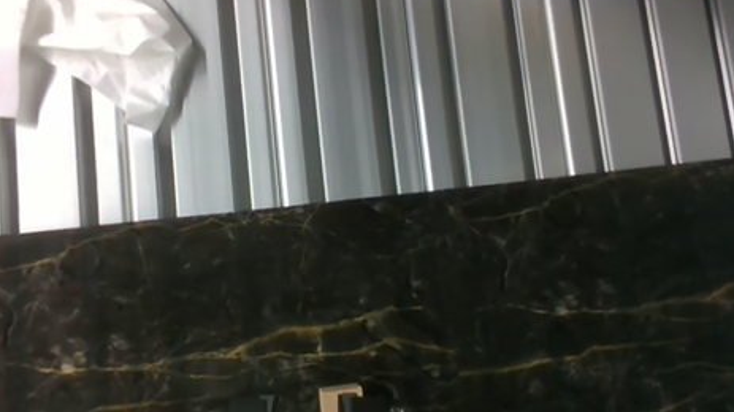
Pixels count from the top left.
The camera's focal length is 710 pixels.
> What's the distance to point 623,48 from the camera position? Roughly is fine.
418 mm.
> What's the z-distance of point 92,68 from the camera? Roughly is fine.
370 mm.
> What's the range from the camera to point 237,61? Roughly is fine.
388 mm.
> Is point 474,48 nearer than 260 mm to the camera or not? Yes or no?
No.
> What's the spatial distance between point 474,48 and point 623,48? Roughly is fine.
85 mm.
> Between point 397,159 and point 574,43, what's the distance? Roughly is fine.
123 mm.
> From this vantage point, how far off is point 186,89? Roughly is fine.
382 mm.
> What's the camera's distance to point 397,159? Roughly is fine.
391 mm.
